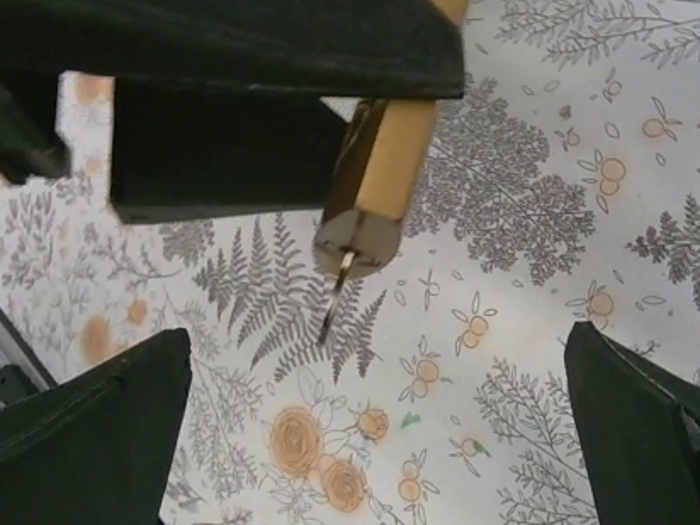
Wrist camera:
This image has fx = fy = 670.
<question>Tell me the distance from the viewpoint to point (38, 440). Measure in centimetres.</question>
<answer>8.8 cm</answer>
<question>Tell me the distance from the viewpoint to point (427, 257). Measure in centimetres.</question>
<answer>34.5 cm</answer>
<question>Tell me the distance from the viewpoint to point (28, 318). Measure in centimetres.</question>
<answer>58.7 cm</answer>
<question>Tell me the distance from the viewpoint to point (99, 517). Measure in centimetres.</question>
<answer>10.5 cm</answer>
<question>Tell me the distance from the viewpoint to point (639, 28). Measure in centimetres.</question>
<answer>28.9 cm</answer>
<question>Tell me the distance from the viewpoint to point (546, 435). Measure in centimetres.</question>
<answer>29.6 cm</answer>
